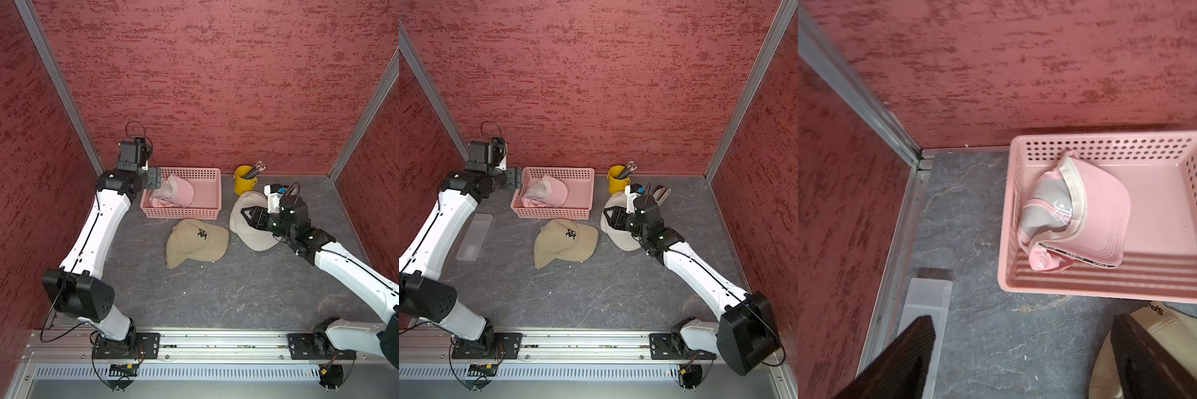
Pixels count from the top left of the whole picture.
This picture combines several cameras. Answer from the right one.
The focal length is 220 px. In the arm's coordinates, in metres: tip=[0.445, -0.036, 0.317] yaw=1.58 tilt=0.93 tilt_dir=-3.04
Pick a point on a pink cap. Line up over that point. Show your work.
Pink cap: at (1092, 213)
Going straight down, the gripper lands at: (1044, 317)
Offset right in the image ≈ 0.093 m
Offset up in the image ≈ 0.156 m
Image right, in the arm's axes = (cos(yaw), sin(yaw)) = (cos(1.58), sin(1.58)) = (-0.009, 1.000)
Image up, in the arm's axes = (-sin(yaw), cos(yaw)) = (-1.000, -0.009)
Move = offset right × image right + offset up × image up = 0.093 × (-0.009, 1.000) + 0.156 × (-1.000, -0.009) = (-0.157, 0.092) m
Target = tip + move = (0.445, -0.036) + (-0.157, 0.092) = (0.288, 0.056) m
Distance to move = √((-0.157)² + 0.092²) = 0.182 m
Lined up before moving (within 0.02 m)? 0.182 ≥ 0.02, so no
